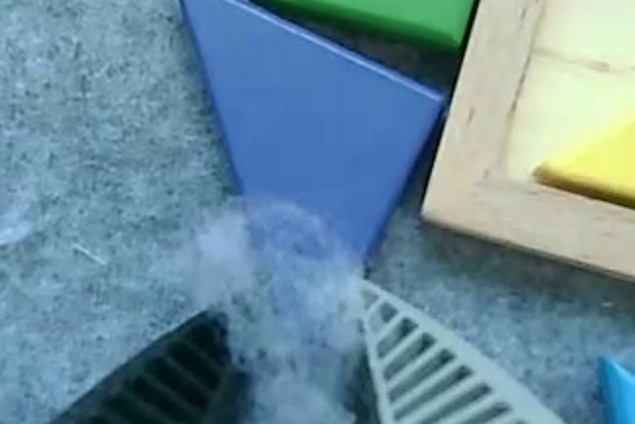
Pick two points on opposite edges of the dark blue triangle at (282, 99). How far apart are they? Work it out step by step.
True size ≈ 2.6 cm
Edge pixels: (240, 189), (314, 34)
Size in the image = √((314 - 240)² + (189 - 34)²) = 172 px
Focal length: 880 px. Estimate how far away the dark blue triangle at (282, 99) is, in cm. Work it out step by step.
Distance = focal length × true size / size in the image = 880 × 2.6 / 172 = 13.3 cm
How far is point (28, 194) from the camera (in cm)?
14.2
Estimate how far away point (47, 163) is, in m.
0.142
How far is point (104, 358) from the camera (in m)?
0.137
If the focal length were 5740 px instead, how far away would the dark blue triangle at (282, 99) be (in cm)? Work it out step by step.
Distance = focal length × true size / size in the image = 5740 × 2.6 / 172 = 86.8 cm
